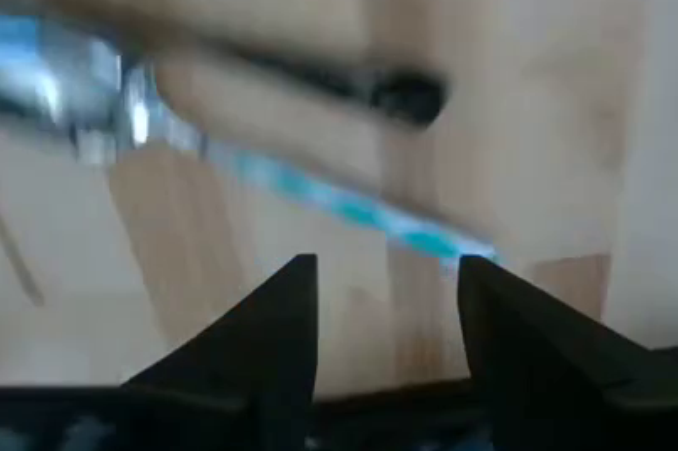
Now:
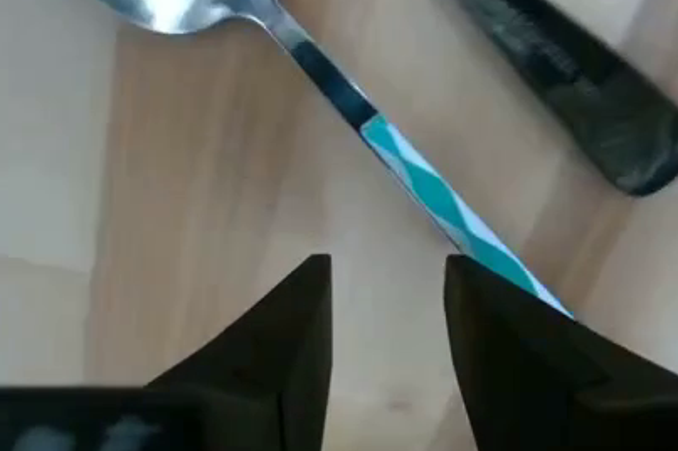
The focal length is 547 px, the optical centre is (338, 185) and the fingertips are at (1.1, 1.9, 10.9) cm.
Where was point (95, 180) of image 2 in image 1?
[126, 242]
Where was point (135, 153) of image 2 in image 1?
[141, 223]
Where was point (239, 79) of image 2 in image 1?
[176, 166]
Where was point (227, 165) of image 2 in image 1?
[191, 211]
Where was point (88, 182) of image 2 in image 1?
[123, 244]
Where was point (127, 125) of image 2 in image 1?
[130, 211]
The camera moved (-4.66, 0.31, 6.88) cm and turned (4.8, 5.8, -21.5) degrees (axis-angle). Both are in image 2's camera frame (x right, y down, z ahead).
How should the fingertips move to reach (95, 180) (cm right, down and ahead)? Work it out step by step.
In image 1: (126, 242)
Lens distortion: small
With the camera's turn undone = (126, 242) rotated by (-4.8, -5.8, 21.5) degrees = (44, 194)
Shift in x = 44 - 95 = -51 px
Pixels from centre = 44 - 338 = -294 px
Depth = (focal length × move right - pixels from centre × move ahead) / shift = (547 × (-4.66) - (-294) × 6.88) / (-51) = (-2549.02 - (-2022.72)) / (-51) = -526.3 / (-51) = 10.3 cm
Right of the camera = (x - centre x) × depth / focal length = (95 - 338) × 10.3 / 547 = -4.6 cm
Down from the camera = (y - centre y) × depth / focal length = (180 - 185) × 10.3 / 547 = -0.1 cm
Offset = (right, down, depth) - fingertips = (-4.6, -0.1, 10.3) - (1.1, 1.9, 10.9) = (-5.7, -2.0, -0.6) cm
Between the fingers? no
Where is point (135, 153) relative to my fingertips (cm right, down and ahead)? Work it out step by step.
In image 1: (141, 223)
Lens distortion: small
With the camera's turn undone = (141, 223) rotated by (-4.8, -5.8, 21.5) degrees = (67, 182)
Shift in x = 67 - 135 = -68 px
Pixels from centre = 67 - 338 = -271 px
Depth = (focal length × move right - pixels from centre × move ahead) / shift = (547 × (-4.66) - (-271) × 6.88) / (-68) = (-2549.02 - (-1864.48)) / (-68) = -684.54 / (-68) = 10.1 cm
Right of the camera = (x - centre x) × depth / focal length = (135 - 338) × 10.1 / 547 = -3.7 cm
Down from the camera = (y - centre y) × depth / focal length = (153 - 185) × 10.1 / 547 = -0.6 cm
Offset = (right, down, depth) - fingertips = (-3.7, -0.6, 10.1) - (1.1, 1.9, 10.9) = (-4.8, -2.5, -0.8) cm
Between the fingers? no
